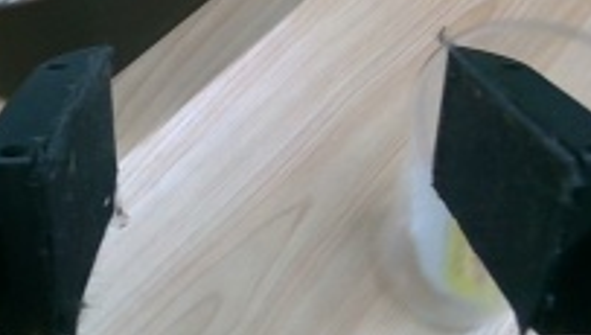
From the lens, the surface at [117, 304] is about 22 cm away.
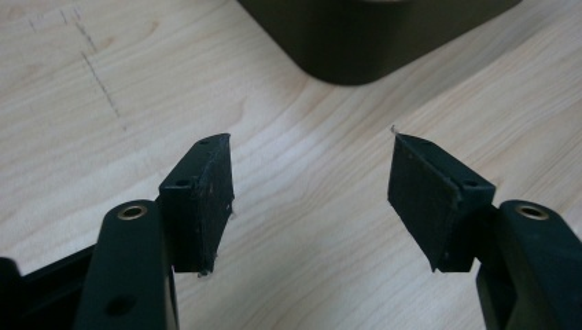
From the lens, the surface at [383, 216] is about 16 cm away.
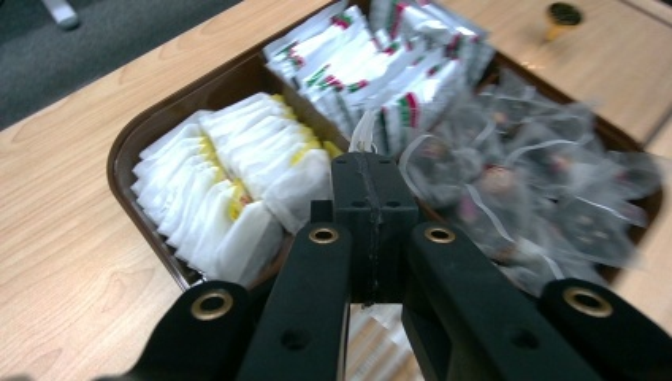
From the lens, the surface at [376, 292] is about 9 cm away.
